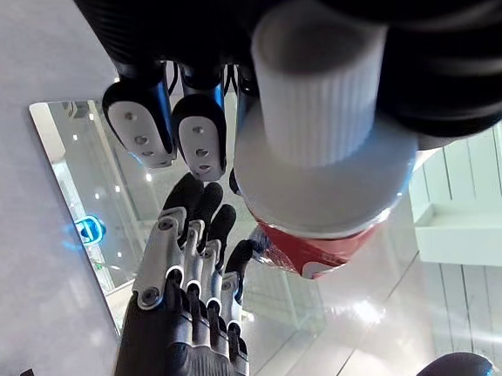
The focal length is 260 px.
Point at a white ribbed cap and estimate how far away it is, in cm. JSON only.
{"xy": [318, 57], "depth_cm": 4.8}
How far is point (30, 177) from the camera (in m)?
0.376
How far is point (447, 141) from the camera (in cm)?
7.0
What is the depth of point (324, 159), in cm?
7.0
